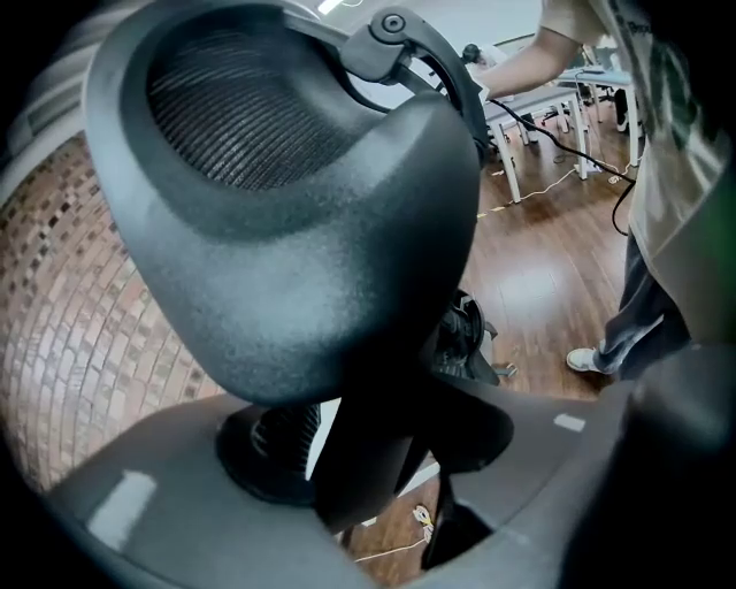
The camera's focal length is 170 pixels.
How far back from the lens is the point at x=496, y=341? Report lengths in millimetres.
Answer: About 836 millimeters
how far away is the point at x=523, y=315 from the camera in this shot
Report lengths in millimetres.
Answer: About 782 millimeters
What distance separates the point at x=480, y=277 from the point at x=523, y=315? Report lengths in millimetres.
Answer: About 391 millimeters
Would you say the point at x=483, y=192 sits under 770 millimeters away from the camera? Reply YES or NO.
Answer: NO
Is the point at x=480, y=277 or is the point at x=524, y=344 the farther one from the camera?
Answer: The point at x=480, y=277
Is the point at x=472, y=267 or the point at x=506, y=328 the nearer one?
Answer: The point at x=506, y=328
